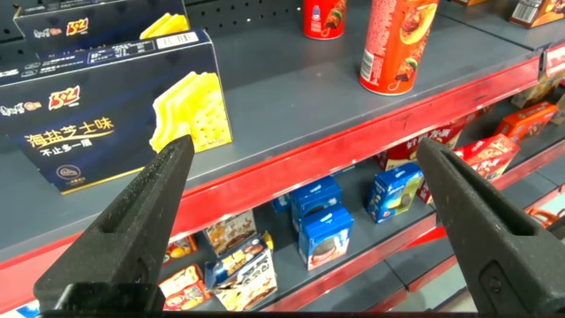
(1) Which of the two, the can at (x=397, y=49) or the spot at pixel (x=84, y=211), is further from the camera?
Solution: The can at (x=397, y=49).
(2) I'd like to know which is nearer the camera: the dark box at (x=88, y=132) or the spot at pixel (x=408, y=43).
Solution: The dark box at (x=88, y=132).
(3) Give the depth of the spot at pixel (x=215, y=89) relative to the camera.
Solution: ~9 inches.
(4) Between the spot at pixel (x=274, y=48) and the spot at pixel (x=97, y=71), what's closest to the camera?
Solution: The spot at pixel (x=97, y=71).
